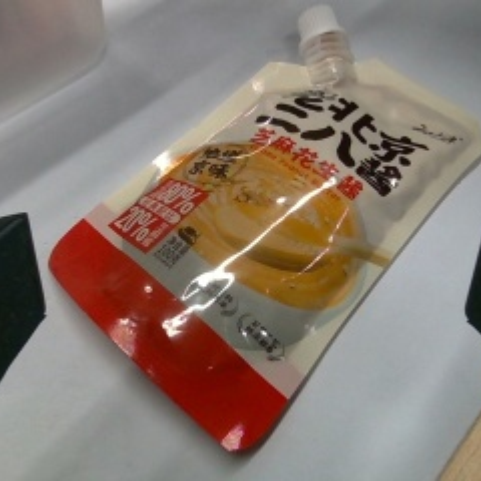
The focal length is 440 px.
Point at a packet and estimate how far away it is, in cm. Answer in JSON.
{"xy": [219, 265], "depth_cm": 13.3}
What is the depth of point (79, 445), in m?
0.12
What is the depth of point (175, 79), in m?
0.20
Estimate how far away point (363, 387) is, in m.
0.13
